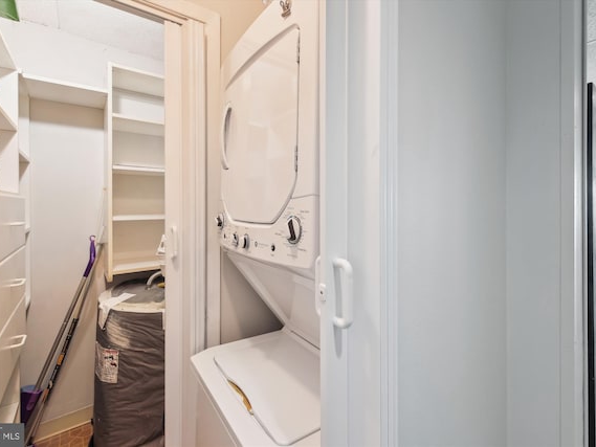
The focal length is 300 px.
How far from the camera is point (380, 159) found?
56 cm

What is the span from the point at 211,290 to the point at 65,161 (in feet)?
5.76

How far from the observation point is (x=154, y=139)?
2.50 meters

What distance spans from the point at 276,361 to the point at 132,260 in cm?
175

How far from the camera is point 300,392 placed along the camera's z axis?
99 cm

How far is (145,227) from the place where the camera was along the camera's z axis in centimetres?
246

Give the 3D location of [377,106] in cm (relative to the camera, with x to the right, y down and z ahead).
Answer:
(14, -21, 56)

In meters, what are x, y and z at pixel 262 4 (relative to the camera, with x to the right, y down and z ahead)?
(-0.18, -1.06, 1.46)

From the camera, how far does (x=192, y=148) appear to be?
1.30m

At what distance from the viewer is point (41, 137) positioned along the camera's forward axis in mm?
2085

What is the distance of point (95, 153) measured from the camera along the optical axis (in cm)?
229

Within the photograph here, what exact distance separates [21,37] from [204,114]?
1.80m

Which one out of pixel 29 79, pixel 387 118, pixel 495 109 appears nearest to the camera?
pixel 387 118

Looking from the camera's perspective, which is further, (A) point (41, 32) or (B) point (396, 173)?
(A) point (41, 32)

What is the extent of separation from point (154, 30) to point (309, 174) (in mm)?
2135

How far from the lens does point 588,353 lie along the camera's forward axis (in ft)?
2.87

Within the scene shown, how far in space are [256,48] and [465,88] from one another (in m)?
0.64

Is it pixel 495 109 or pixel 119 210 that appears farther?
pixel 119 210

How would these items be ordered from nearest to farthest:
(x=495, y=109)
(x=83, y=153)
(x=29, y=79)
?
(x=495, y=109) < (x=29, y=79) < (x=83, y=153)

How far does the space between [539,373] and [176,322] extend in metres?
1.32

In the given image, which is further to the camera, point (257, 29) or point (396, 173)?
point (257, 29)

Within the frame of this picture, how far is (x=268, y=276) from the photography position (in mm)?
1149

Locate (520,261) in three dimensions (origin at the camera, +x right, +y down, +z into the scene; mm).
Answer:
(657, 112, 924)
